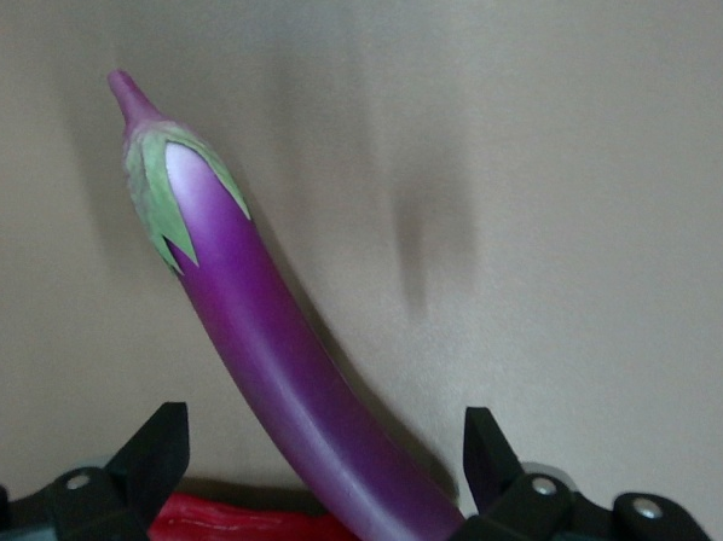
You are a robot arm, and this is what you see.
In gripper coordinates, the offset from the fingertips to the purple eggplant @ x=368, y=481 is 0.6 inches to the right, 0.8 inches down and 0.2 inches forward.
